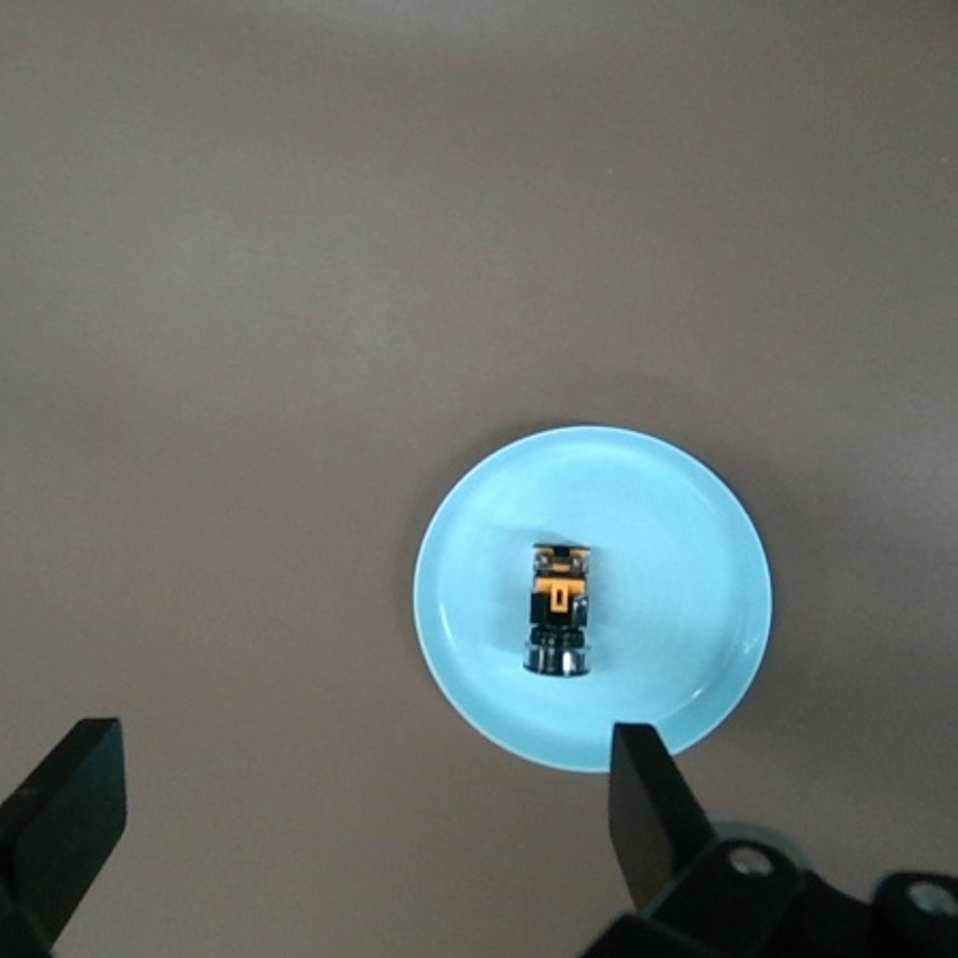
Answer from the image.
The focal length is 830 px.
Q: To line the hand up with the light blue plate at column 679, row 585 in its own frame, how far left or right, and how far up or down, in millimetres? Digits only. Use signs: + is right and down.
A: +149, +31
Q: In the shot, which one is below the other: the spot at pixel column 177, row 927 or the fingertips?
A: the spot at pixel column 177, row 927
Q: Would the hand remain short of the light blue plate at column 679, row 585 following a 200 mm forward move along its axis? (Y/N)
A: Y
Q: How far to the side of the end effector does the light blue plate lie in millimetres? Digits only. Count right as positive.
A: +149
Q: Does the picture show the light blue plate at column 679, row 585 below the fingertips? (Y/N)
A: N
